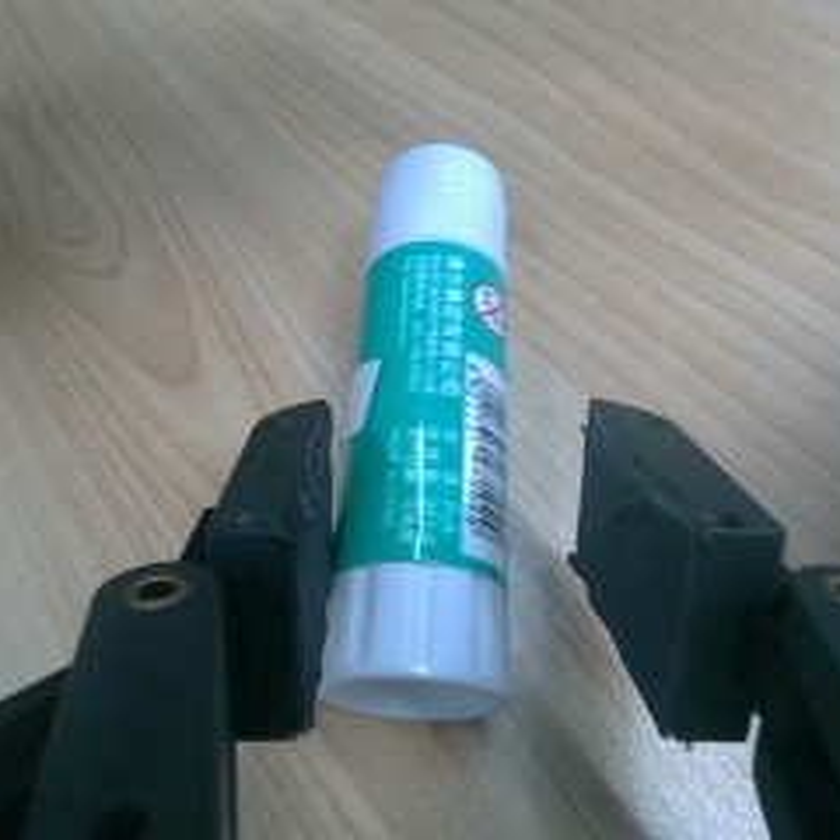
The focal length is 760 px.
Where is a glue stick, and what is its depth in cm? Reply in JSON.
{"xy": [418, 635], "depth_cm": 9.1}
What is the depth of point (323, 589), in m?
0.094
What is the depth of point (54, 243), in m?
0.170
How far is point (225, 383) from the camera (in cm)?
14.5
